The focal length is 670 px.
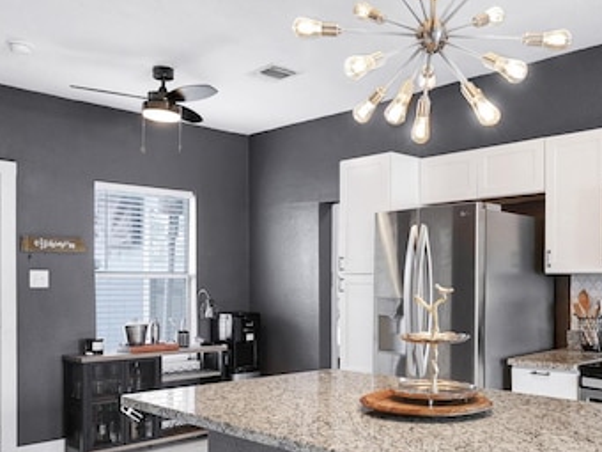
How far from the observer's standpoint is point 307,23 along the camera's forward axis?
2.02m

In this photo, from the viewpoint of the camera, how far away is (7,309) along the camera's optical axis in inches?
197

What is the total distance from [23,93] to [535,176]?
12.2 feet

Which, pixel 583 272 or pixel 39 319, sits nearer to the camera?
pixel 583 272

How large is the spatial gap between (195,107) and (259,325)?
6.51 ft

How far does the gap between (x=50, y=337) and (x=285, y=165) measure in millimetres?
2396

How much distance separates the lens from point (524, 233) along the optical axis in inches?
151

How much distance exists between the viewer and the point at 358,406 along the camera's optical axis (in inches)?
78.1

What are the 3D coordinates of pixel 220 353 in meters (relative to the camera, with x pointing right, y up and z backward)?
(-0.69, -1.11, -5.84)

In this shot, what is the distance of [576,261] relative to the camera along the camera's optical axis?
11.7ft

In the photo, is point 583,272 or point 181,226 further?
point 181,226

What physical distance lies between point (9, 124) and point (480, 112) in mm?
4073

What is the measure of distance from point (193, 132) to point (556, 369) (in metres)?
4.02

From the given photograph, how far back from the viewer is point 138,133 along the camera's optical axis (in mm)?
5808

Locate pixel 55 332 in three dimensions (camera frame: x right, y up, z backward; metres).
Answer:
(-1.83, -0.81, -5.23)

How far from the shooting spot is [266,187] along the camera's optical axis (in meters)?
6.31

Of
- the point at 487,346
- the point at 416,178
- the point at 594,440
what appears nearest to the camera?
the point at 594,440

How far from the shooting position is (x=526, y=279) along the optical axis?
3.81 metres

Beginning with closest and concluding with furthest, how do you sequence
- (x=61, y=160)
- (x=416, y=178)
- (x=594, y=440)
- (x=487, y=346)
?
(x=594, y=440), (x=487, y=346), (x=416, y=178), (x=61, y=160)

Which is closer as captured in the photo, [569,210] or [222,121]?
[569,210]

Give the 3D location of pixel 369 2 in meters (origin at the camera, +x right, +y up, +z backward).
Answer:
(0.35, 1.11, -3.41)

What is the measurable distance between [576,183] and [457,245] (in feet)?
2.43

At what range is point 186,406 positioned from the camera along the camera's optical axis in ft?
6.65
